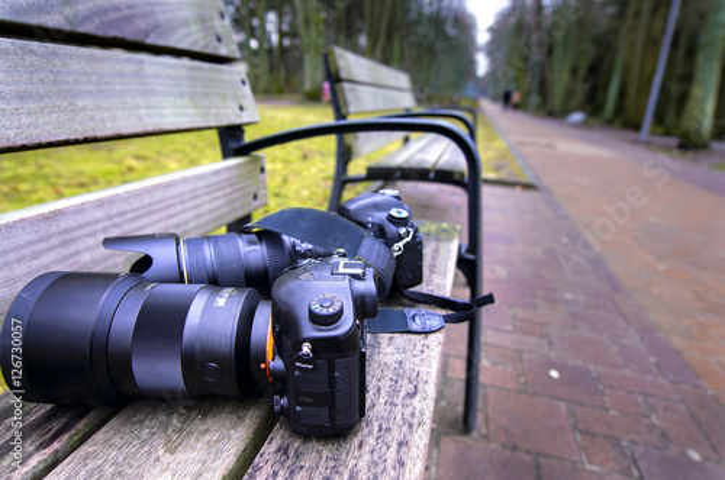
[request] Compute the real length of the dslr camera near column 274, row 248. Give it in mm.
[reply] 294 mm
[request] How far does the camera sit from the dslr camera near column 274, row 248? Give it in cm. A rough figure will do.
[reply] 47 cm
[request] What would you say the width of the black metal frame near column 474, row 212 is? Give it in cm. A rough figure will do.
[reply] 45 cm
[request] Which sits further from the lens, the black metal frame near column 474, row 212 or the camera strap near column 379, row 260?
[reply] The black metal frame
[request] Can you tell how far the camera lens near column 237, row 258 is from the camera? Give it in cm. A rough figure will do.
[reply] 47 cm
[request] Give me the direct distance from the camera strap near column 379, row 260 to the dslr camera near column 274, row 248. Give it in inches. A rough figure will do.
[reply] 4 in
